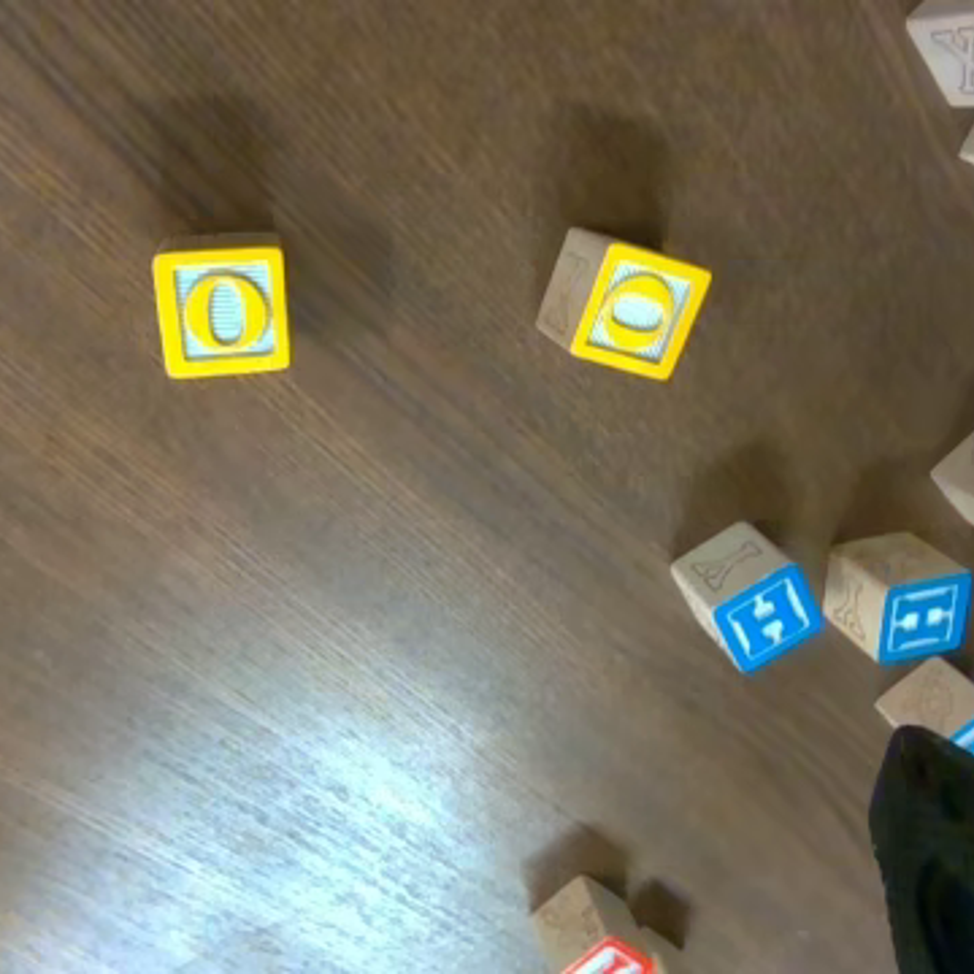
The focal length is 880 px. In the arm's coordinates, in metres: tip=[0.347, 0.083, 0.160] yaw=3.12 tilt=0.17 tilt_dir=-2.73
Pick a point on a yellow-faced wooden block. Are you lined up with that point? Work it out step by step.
Yellow-faced wooden block: at (215, 271)
Where the gripper would land: (295, 383)
Gap right in the image ≈ -0.019 m
Gap up in the image ≈ 0.036 m
Image right, in the arm's axes = (cos(yaw), sin(yaw)) = (cos(3.12), sin(3.12)) = (-1.000, 0.022)
Image up, in the arm's axes = (-sin(yaw), cos(yaw)) = (-0.022, -1.000)
Move = gap right · image right + gap up · image up = -0.019 · (-1.000, 0.022) + 0.036 · (-0.022, -1.000) = (0.018, -0.036) m
Target = tip + move = (0.347, 0.083) + (0.018, -0.036) = (0.365, 0.047) m
Length of the move = √(0.018² + (-0.036)²) = 0.040 m
Lined up (within 0.02 m)? 0.040 ≥ 0.02, so no
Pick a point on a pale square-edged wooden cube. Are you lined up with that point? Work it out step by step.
Pale square-edged wooden cube: at (894, 583)
Where the gripper would land: (295, 383)
Gap right in the image ≈ 0.186 m
Gap up in the image ≈ -0.065 m
Image right, in the arm's axes = (cos(yaw), sin(yaw)) = (cos(3.12), sin(3.12)) = (-1.000, 0.022)
Image up, in the arm's axes = (-sin(yaw), cos(yaw)) = (-0.022, -1.000)
Move = gap right · image right + gap up · image up = 0.186 · (-1.000, 0.022) + (-0.065) · (-0.022, -1.000) = (-0.185, 0.069) m
Target = tip + move = (0.347, 0.083) + (-0.185, 0.069) = (0.162, 0.152) m
Length of the move = √((-0.185)² + 0.069²) = 0.197 m
Lined up (within 0.02 m)? 0.197 ≥ 0.02, so no
